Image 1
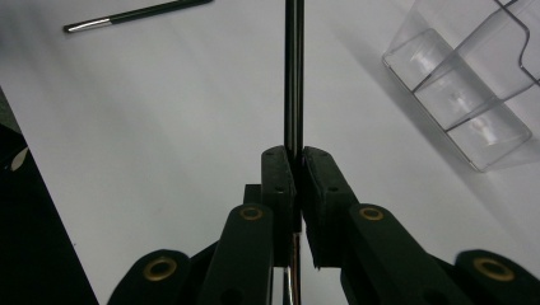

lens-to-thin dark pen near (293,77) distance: 8.6cm.
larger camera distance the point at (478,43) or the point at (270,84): The point at (270,84).
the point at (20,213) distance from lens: 26.6cm.
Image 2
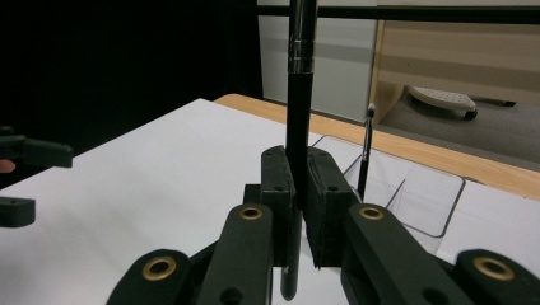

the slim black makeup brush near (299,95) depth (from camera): 7.6cm.
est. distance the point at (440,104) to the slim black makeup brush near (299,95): 186.6cm.
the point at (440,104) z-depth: 162.8cm.
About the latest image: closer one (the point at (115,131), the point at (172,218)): The point at (172,218).
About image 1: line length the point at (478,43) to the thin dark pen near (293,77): 13.7cm.
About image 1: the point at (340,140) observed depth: 22.8cm.
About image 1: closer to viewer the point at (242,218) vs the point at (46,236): The point at (242,218).
